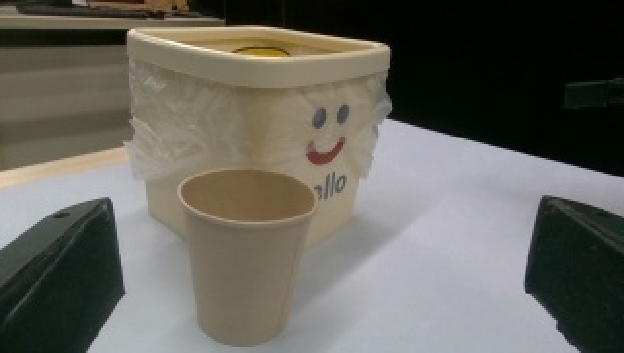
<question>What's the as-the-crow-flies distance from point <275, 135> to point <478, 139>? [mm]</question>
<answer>1110 mm</answer>
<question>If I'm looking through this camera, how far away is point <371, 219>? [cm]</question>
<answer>38.1 cm</answer>
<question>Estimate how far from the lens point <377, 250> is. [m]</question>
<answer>0.332 m</answer>
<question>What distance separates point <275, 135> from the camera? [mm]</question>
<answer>250 mm</answer>
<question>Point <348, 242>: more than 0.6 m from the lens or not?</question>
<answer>nope</answer>
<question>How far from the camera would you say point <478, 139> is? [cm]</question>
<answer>124.1 cm</answer>
